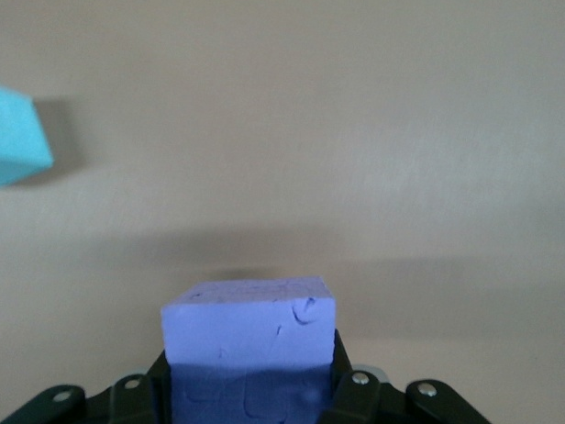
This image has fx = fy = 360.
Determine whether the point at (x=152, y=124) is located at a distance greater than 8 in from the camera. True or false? true
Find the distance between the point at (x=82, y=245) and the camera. ~12.0 in
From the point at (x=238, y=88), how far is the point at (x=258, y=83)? ~0.7 in
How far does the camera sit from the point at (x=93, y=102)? ~11.8 in
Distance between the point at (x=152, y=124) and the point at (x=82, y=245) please ~4.8 in
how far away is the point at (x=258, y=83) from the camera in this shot ~11.3 in
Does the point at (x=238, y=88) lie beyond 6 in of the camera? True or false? true
